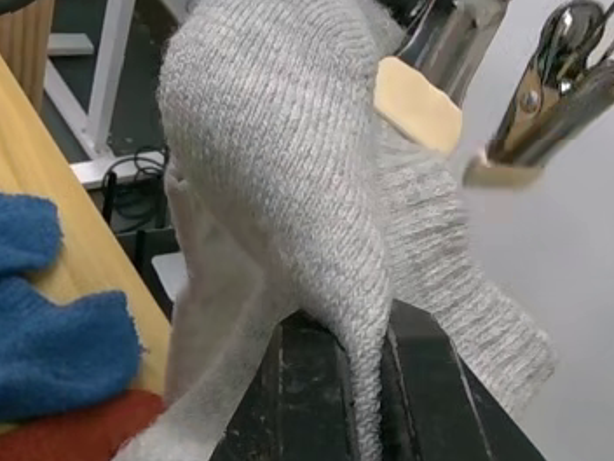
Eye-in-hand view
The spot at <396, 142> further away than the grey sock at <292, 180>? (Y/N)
Y
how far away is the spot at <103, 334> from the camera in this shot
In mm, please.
around 299mm
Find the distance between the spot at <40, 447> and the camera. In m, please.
around 0.26m
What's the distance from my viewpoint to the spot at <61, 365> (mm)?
around 284mm
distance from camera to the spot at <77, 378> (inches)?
around 11in
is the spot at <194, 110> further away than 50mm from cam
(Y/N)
Y
